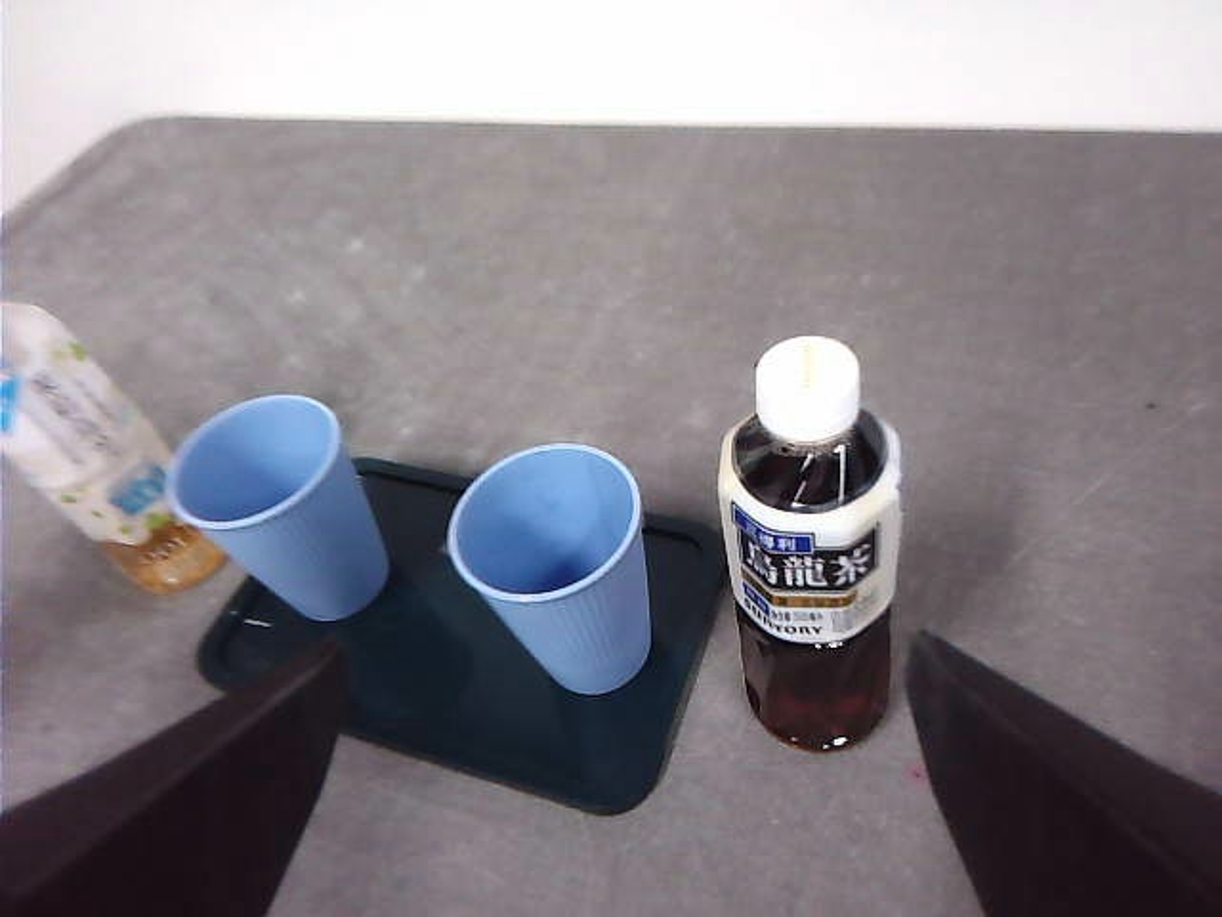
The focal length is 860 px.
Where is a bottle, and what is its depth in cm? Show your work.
Pixel: (808, 482)
Edge pixels: (726, 543), (898, 543)
Span in the image = 898 - 726 = 172 px
Physical span ≈ 5.7 cm
Depth = focal length · physical span / span in the image = 860 · 5.7 / 172 = 28.5 cm
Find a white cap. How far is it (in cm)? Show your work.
Pixel: (808, 390)
Edge pixels: (807, 337), (807, 440)
Span in the image = 440 - 337 = 103 px
Physical span ≈ 3.1 cm
Depth = focal length · physical span / span in the image = 860 · 3.1 / 103 = 25.9 cm
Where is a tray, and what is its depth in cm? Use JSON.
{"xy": [447, 692], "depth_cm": 43.3}
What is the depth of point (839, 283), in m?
0.592
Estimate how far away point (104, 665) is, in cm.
48.4
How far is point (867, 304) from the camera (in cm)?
57.3
